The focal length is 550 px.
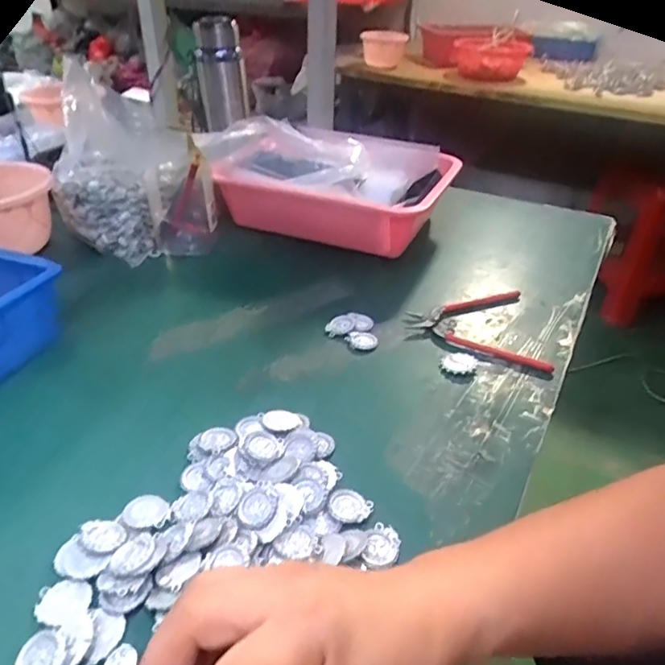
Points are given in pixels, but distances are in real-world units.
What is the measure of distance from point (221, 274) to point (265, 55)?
140.5cm

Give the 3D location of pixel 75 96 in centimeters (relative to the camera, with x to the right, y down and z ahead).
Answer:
(-28.7, -26.4, 61.3)

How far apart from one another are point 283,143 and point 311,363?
351 millimetres

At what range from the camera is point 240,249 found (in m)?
0.710

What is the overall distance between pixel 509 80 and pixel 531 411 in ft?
4.198

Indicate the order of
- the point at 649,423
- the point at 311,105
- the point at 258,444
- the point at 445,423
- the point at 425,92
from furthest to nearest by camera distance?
1. the point at 649,423
2. the point at 425,92
3. the point at 311,105
4. the point at 445,423
5. the point at 258,444

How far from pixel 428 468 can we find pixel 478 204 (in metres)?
0.527

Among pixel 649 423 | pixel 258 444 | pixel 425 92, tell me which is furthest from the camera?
pixel 649 423

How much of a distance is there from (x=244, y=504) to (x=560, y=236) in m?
0.615

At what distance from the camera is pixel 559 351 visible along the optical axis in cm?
54.5

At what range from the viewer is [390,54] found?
4.659 feet

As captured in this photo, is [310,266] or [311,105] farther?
[311,105]

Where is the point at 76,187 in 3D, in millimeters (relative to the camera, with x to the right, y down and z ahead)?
(-301, -171, 646)

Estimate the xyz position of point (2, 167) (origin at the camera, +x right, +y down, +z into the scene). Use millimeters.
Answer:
(-397, -199, 660)

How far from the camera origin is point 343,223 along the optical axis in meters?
0.652

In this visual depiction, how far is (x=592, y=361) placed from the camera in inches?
71.75

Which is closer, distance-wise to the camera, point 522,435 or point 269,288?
point 522,435

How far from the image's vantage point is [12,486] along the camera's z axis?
0.423 metres

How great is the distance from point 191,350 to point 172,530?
0.731ft

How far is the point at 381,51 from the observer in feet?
4.640

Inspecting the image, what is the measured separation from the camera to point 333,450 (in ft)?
1.398

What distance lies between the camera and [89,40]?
7.577 ft

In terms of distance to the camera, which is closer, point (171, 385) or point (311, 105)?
point (171, 385)
